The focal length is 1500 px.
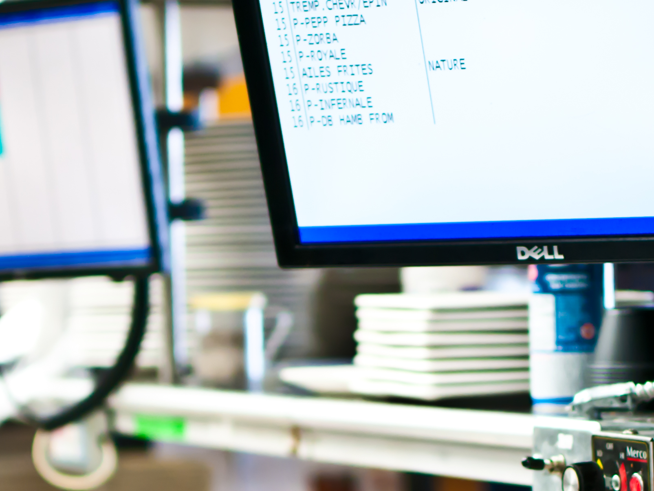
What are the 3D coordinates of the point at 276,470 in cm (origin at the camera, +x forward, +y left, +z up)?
(292, 10, -44)

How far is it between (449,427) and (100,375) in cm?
92

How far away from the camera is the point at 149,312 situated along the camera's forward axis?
222 centimetres

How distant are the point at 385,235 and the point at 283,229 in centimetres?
12

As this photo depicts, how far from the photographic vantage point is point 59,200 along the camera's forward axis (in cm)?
217

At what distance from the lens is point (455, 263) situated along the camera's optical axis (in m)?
1.37

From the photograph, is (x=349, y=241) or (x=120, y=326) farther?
(x=120, y=326)

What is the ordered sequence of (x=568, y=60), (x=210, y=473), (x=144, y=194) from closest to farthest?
(x=568, y=60) < (x=144, y=194) < (x=210, y=473)

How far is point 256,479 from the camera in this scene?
2.90 m

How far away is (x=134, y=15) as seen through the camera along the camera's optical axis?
2032 mm

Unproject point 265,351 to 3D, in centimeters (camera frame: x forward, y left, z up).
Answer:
(242, 10, -17)

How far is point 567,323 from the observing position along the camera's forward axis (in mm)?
1482

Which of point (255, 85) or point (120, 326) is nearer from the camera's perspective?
point (255, 85)

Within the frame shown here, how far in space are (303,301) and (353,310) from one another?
0.08 meters

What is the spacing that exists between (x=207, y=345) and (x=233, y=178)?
29 centimetres

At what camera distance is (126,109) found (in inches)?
81.0

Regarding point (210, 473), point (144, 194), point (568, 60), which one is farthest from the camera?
point (210, 473)

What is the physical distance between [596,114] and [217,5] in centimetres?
137

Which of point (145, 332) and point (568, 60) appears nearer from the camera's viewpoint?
point (568, 60)

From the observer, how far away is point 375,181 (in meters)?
1.40

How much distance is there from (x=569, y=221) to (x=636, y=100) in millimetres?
124

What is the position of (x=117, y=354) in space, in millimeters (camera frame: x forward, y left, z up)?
(2377, 335, -173)

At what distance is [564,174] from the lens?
1272 millimetres
